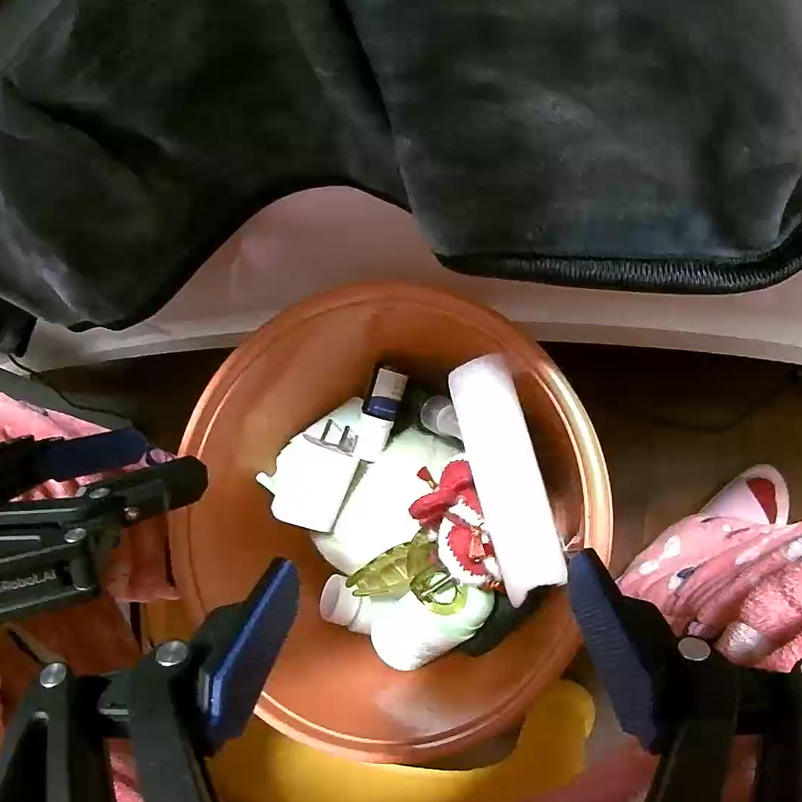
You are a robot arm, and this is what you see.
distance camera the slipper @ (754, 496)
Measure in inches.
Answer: 13.5
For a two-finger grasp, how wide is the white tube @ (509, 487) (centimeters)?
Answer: 3.0
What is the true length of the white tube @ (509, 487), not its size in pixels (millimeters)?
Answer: 106
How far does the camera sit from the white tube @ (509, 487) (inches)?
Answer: 7.7
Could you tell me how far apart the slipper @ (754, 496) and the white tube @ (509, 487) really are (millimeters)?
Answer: 304
